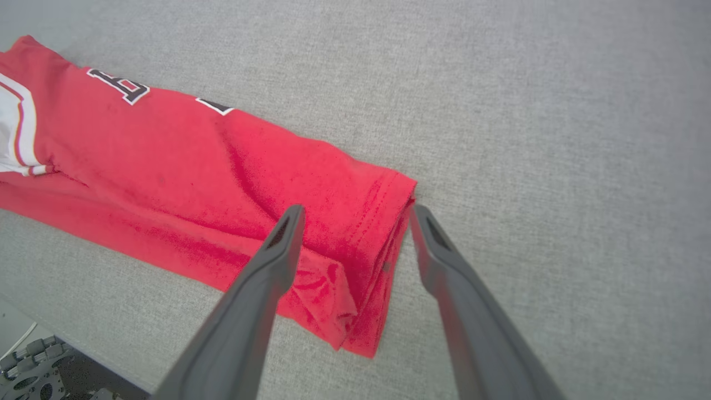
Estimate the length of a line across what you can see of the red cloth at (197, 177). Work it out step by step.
Real size ~ 12.3 cm
Edge pixels: (161, 267), (226, 107)
Size in the image = sqrt((226 - 161)**2 + (267 - 107)**2) = 173 px
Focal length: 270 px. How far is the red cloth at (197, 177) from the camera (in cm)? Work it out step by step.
Distance from the camera = focal length * real size / size in the image = 270 * 12.3 / 173 = 19.2 cm
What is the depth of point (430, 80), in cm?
19.6
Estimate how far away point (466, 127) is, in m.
0.180
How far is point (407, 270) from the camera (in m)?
0.160
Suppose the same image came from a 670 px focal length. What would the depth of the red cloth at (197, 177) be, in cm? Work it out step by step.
Distance from the camera = focal length * real size / size in the image = 670 * 12.3 / 173 = 47.6 cm
